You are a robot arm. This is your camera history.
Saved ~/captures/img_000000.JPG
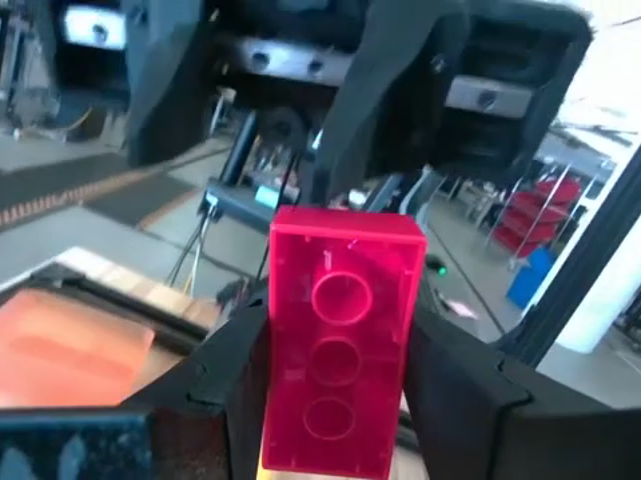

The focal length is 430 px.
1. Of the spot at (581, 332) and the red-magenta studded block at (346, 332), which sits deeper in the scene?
the spot at (581, 332)
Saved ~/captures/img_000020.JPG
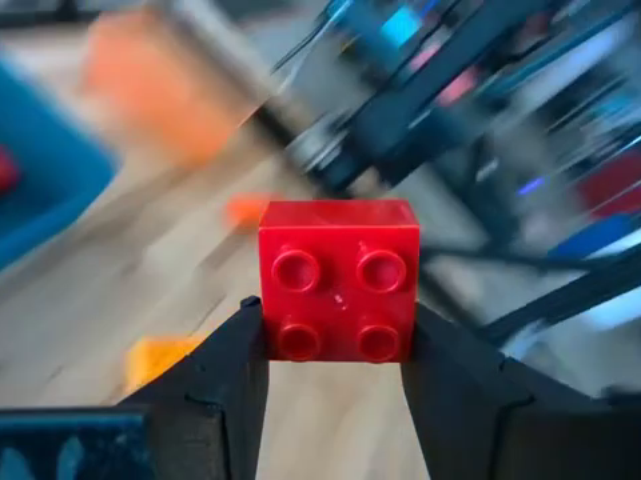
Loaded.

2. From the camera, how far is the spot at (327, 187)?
0.68 m
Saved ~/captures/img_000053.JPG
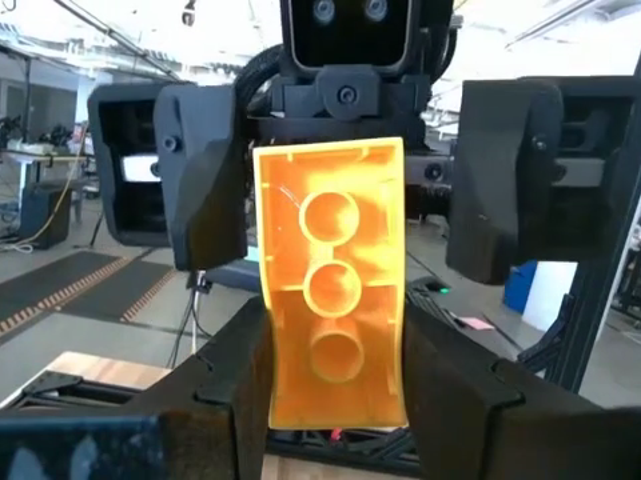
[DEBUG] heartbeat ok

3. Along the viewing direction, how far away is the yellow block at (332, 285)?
0.10 m
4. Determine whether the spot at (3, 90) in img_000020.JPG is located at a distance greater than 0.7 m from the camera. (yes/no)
no
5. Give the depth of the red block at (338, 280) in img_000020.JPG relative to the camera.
0.09 m
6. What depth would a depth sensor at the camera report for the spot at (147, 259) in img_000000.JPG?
2.61 m
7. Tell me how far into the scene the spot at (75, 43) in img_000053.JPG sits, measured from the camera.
4.98 m
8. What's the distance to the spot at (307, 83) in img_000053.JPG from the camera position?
0.16 m
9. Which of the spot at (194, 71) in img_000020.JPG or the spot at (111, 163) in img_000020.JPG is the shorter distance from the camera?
the spot at (111, 163) in img_000020.JPG
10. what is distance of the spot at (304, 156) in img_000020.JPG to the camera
0.67 m
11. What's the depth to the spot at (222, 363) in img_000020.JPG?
0.07 m
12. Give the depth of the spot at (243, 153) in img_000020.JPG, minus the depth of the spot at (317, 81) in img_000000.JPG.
0.45 m
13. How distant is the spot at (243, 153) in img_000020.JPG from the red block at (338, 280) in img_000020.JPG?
0.54 m
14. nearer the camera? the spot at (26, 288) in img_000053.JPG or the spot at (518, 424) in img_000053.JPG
the spot at (518, 424) in img_000053.JPG
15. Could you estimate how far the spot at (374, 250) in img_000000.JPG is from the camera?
0.09 m
